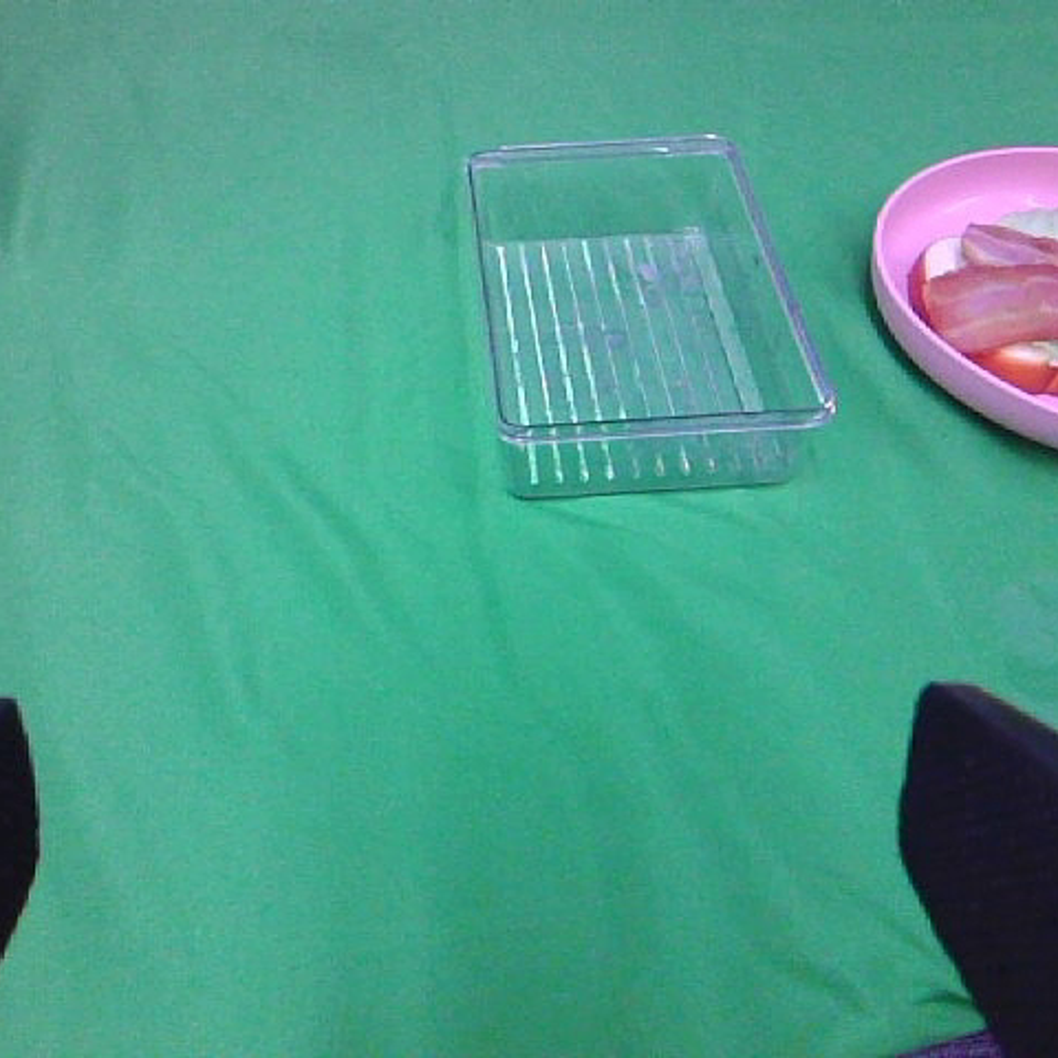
Judging by the image, how wide do you think the container is?

approximately 14.2 cm

I want to know how far the bacon is from the camera.

approximately 49.2 cm

